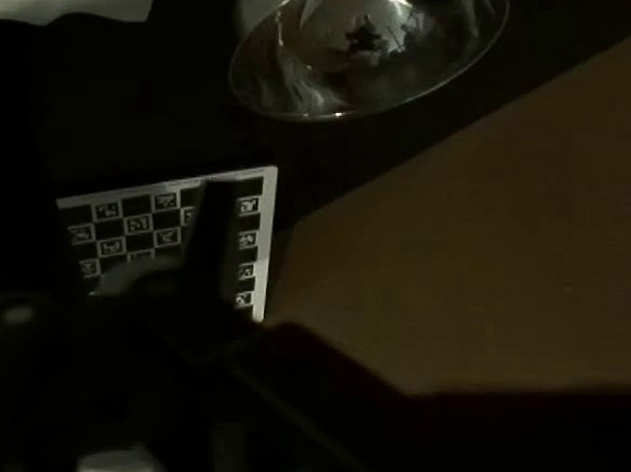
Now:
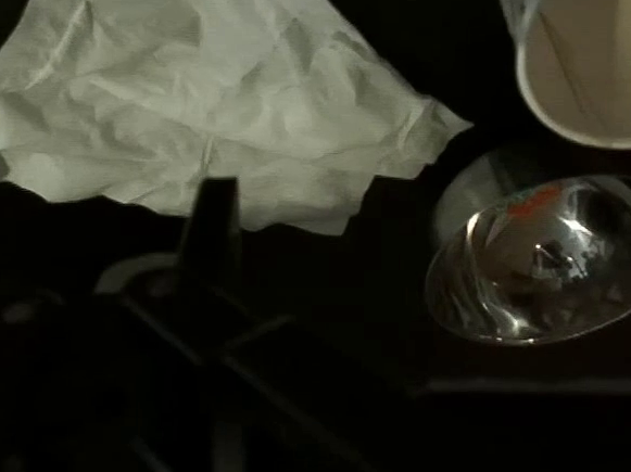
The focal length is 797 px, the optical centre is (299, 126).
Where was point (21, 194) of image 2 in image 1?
out of view
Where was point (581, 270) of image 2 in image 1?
[399, 44]
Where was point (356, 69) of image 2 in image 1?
out of view
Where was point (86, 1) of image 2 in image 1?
out of view
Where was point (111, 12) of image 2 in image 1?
out of view
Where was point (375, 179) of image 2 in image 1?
out of view
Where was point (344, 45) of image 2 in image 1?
out of view
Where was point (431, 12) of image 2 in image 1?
out of view
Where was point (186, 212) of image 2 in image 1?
out of view
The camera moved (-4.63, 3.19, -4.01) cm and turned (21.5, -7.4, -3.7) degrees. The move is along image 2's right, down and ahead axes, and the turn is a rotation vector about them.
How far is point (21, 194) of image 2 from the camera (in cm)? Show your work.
Same point in image 1: out of view, so can't triangulate
Estimated depth ≈ 37.6 cm
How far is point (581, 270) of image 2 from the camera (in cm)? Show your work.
Same point in image 1: (399, 44)
Lens distortion: small
With the camera's turn undone = (399, 44) rotated by (-21.5, 7.4, 3.7) degrees = (508, 362)
Parallax in y = 362 - 270 = 92 px
Pixels from centre = 362 - 126 = 236 px
Depth = (focal length × move down - pixels from centre × move ahead) / parallax = (797 × 3.19 - 236 × (-4.01)) / 92 = (2542.43 - (-946.36)) / 92 = 3488.79 / 92 = 37.9 cm
